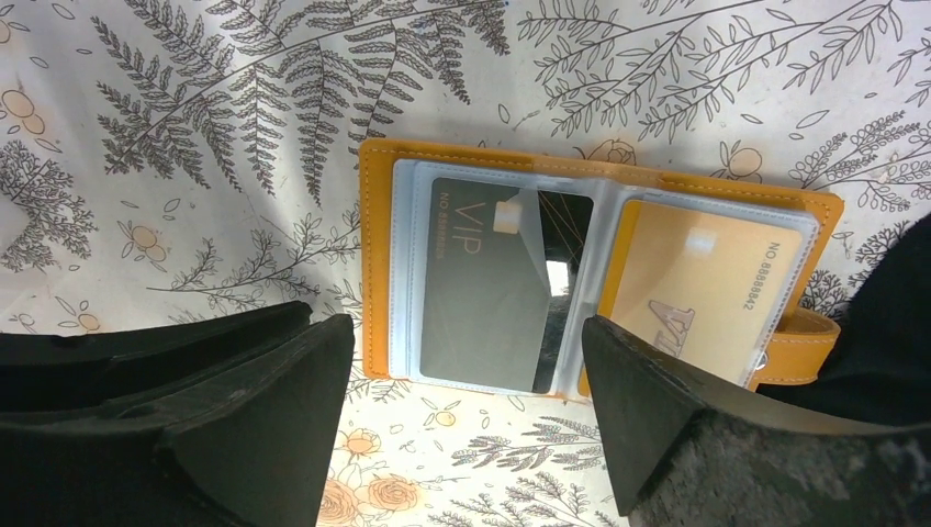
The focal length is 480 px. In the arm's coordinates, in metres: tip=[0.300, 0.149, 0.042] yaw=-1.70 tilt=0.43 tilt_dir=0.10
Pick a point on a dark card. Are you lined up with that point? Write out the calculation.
Dark card: pixel (483, 286)
Going straight down, the gripper lands at: (476, 285)
Offset right in the picture ≈ 0.003 m
Offset up in the picture ≈ -0.001 m
Picture right, in the arm's axes = (cos(yaw), sin(yaw)) = (cos(-1.70), sin(-1.70)) = (-0.129, -0.992)
Picture up, in the arm's axes = (-sin(yaw), cos(yaw)) = (0.992, -0.129)
Move = offset right · picture right + offset up · picture up = 0.003 · (-0.129, -0.992) + (-0.001) · (0.992, -0.129) = (-0.001, -0.003) m
Goal = tip + move = (0.300, 0.149) + (-0.001, -0.003) = (0.299, 0.146) m
Length of the move = √((-0.001)² + (-0.003)²) = 0.003 m
Lined up (within 0.02 m)? 0.003 < 0.02, so yes
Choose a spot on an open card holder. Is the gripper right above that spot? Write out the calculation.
Open card holder: pixel (380, 275)
Going straight down, the gripper lands at: (476, 285)
Offset right in the picture ≈ -0.036 m
Offset up in the picture ≈ 0.000 m
Picture right, in the arm's axes = (cos(yaw), sin(yaw)) = (cos(-1.70), sin(-1.70)) = (-0.129, -0.992)
Picture up, in the arm's axes = (-sin(yaw), cos(yaw)) = (0.992, -0.129)
Move = offset right · picture right + offset up · picture up = -0.036 · (-0.129, -0.992) + 0.000 · (0.992, -0.129) = (0.005, 0.036) m
Goal = tip + move = (0.300, 0.149) + (0.005, 0.036) = (0.305, 0.185) m
Length of the move = √(0.005² + 0.036²) = 0.036 m
Lined up (within 0.02 m)? 0.036 ≥ 0.02, so no
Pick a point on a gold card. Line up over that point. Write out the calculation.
Gold card: pixel (703, 286)
Going straight down, the gripper lands at: (476, 285)
Offset right in the picture ≈ 0.078 m
Offset up in the picture ≈ 0.005 m
Picture right, in the arm's axes = (cos(yaw), sin(yaw)) = (cos(-1.70), sin(-1.70)) = (-0.129, -0.992)
Picture up, in the arm's axes = (-sin(yaw), cos(yaw)) = (0.992, -0.129)
Move = offset right · picture right + offset up · picture up = 0.078 · (-0.129, -0.992) + 0.005 · (0.992, -0.129) = (-0.005, -0.078) m
Goal = tip + move = (0.300, 0.149) + (-0.005, -0.078) = (0.295, 0.071) m
Length of the move = √((-0.005)² + (-0.078)²) = 0.078 m
Lined up before the move (within 0.02 m)? 0.078 ≥ 0.02, so no
